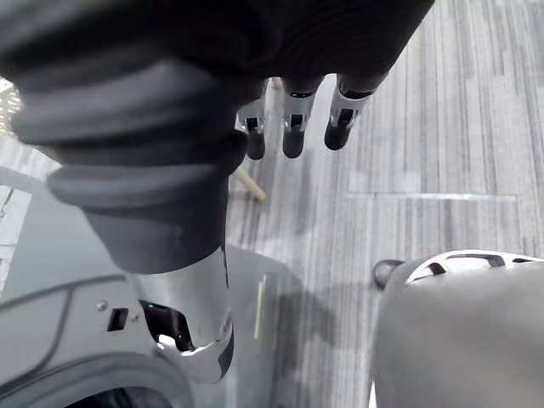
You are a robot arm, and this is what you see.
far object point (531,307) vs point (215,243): Point (531,307)
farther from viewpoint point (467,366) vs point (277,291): Point (277,291)
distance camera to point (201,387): 0.310 m
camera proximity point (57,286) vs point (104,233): Point (104,233)
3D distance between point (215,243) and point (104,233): 0.024 m
